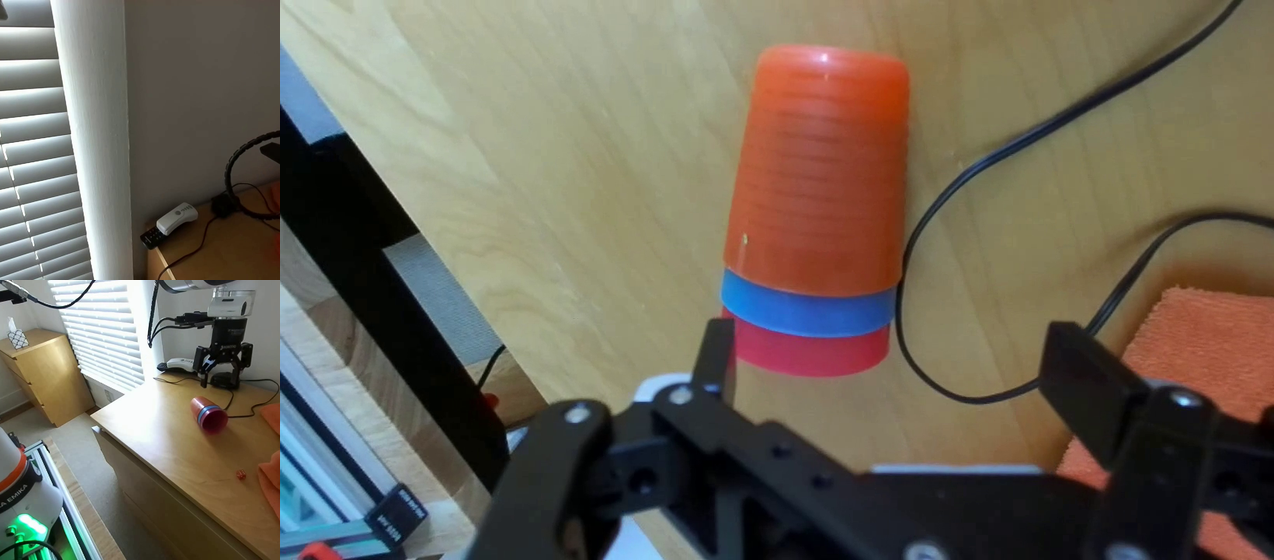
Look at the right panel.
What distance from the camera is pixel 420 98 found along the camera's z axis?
28.1 centimetres

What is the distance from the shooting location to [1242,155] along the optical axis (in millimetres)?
232

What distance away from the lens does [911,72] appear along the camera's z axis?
0.239 metres

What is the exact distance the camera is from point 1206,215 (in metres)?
0.243

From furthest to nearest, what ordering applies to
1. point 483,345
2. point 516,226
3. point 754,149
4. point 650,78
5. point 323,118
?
point 483,345
point 323,118
point 516,226
point 650,78
point 754,149

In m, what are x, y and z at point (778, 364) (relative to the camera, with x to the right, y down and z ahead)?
(-0.001, 0.032, 0.220)

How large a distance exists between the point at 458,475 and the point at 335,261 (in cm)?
19.7

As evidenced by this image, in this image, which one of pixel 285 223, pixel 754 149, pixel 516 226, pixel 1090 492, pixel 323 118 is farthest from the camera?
pixel 323 118

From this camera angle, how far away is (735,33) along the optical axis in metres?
0.243

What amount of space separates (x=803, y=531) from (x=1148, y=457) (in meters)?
0.057

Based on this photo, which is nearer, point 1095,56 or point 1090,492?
point 1090,492

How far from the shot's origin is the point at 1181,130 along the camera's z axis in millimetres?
232

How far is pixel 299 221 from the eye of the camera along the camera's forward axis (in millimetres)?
420

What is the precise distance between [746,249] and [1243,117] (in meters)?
0.204

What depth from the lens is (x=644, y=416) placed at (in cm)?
11.5

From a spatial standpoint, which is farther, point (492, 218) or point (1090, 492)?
point (492, 218)

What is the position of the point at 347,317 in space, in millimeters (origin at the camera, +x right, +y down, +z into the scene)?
(-329, 26, 431)

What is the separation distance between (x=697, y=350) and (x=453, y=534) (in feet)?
1.112

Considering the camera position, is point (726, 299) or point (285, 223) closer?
point (726, 299)

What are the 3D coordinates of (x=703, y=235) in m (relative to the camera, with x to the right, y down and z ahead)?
(-0.039, -0.025, 0.289)

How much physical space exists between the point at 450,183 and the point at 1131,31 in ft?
1.061

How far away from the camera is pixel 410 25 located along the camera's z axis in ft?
0.873

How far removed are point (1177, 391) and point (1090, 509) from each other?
50 millimetres
